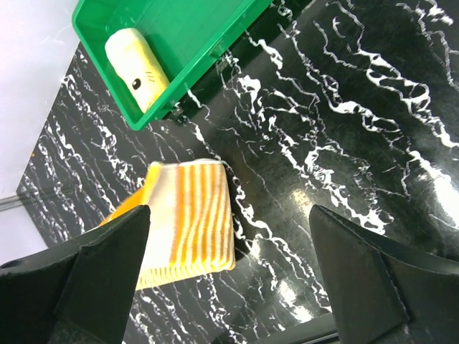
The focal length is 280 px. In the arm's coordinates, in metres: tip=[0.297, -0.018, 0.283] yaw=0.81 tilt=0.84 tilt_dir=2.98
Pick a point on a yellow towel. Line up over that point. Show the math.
Yellow towel: pixel (190, 244)
Going straight down, the gripper lands at: (338, 153)
Error right in the picture ≈ -0.184 m
Error up in the picture ≈ -0.138 m
Picture right, in the arm's axes = (cos(yaw), sin(yaw)) = (cos(0.81), sin(0.81)) = (0.689, 0.724)
Picture up, in the arm's axes = (-sin(yaw), cos(yaw)) = (-0.724, 0.689)
Move = error right * picture right + error up * picture up = -0.184 * (0.689, 0.724) + (-0.138) * (-0.724, 0.689) = (-0.027, -0.228) m
New position = tip + move = (0.297, -0.018) + (-0.027, -0.228) = (0.270, -0.246) m
Distance to move = sqrt((-0.027)^2 + (-0.228)^2) = 0.230 m
Already lined up (within 0.02 m)? 0.230 >= 0.02, so no
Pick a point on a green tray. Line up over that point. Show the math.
Green tray: pixel (188, 34)
Going straight down, the gripper lands at: (338, 153)
Error right in the picture ≈ -0.240 m
Error up in the picture ≈ 0.181 m
Picture right, in the arm's axes = (cos(yaw), sin(yaw)) = (cos(0.81), sin(0.81)) = (0.689, 0.724)
Picture up, in the arm's axes = (-sin(yaw), cos(yaw)) = (-0.724, 0.689)
Move = error right * picture right + error up * picture up = -0.240 * (0.689, 0.724) + 0.181 * (-0.724, 0.689) = (-0.296, -0.049) m
New position = tip + move = (0.297, -0.018) + (-0.296, -0.049) = (0.001, -0.067) m
Distance to move = sqrt((-0.296)^2 + (-0.049)^2) = 0.300 m
Already lined up (within 0.02 m)? 0.300 >= 0.02, so no
